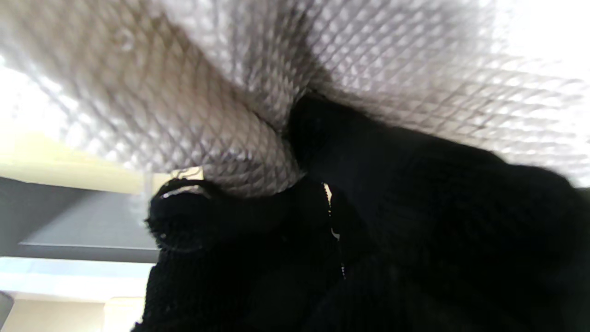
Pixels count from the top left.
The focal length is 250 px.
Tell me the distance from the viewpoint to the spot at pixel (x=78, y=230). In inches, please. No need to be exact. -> 19 in.
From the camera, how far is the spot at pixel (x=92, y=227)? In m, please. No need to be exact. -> 0.48 m.
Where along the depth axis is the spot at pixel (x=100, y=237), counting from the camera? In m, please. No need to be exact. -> 0.47 m.
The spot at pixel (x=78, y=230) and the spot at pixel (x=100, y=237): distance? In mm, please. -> 42 mm.
